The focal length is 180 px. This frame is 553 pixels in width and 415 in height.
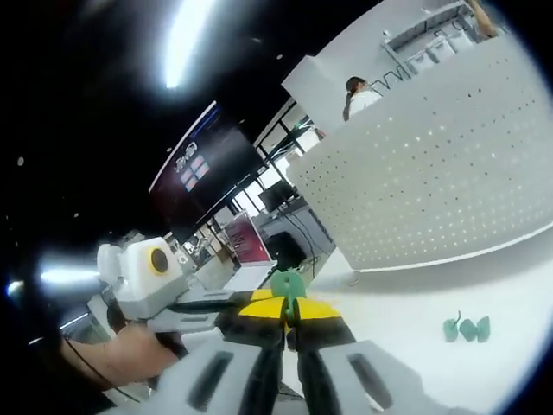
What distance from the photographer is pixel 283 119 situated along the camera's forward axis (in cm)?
392.1

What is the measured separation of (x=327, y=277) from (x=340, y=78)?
9.064 ft

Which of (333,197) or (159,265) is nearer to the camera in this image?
(159,265)

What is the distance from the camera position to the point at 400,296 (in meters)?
0.322

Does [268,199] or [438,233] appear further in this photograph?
[268,199]

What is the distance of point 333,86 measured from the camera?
2.187m

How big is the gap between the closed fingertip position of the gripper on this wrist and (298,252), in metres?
2.672

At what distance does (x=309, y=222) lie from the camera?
250.8 cm

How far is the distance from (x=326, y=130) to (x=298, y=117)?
4.455 ft

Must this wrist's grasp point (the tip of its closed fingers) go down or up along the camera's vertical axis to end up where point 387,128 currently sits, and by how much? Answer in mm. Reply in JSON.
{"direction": "up", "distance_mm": 197}

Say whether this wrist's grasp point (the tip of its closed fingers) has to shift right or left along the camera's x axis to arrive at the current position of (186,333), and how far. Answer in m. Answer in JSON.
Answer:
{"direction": "left", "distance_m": 0.084}

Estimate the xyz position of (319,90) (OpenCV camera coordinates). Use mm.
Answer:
(485, -1871, 2331)

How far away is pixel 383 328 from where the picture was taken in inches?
10.93

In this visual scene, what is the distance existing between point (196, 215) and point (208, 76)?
2.039m

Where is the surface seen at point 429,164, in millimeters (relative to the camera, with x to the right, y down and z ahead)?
(241, -81, 235)

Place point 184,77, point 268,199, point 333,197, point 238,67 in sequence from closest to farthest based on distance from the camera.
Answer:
point 333,197 → point 184,77 → point 238,67 → point 268,199

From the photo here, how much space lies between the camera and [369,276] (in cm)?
45.7

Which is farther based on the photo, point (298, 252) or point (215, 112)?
point (298, 252)

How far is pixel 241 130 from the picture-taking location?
58.3cm

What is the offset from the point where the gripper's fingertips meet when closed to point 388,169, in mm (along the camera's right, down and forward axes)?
(175, -133, 168)

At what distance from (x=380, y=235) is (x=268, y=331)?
0.391 m

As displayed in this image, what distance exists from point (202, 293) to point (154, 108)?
2.417 meters

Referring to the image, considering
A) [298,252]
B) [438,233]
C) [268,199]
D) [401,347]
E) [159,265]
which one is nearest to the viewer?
[159,265]

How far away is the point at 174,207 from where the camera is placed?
74.0cm

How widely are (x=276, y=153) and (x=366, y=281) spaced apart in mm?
4601

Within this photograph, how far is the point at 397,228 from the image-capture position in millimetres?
346

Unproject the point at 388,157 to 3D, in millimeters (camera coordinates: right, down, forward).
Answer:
(181, -97, 282)
